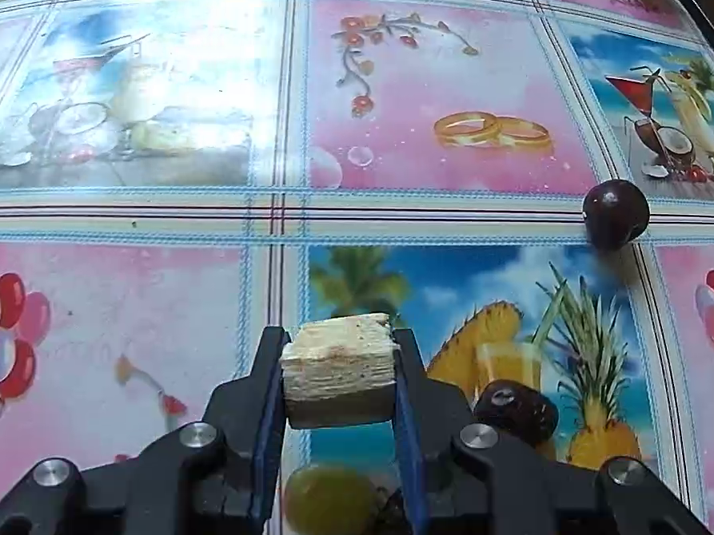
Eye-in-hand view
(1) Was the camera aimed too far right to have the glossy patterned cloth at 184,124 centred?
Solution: yes
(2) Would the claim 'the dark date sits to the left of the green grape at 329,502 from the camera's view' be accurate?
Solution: no
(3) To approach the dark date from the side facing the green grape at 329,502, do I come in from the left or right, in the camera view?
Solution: left
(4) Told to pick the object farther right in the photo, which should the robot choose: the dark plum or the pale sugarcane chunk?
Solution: the dark plum
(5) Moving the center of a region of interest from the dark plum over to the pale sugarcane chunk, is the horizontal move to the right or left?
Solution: left
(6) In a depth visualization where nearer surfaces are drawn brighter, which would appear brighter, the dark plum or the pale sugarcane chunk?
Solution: the pale sugarcane chunk
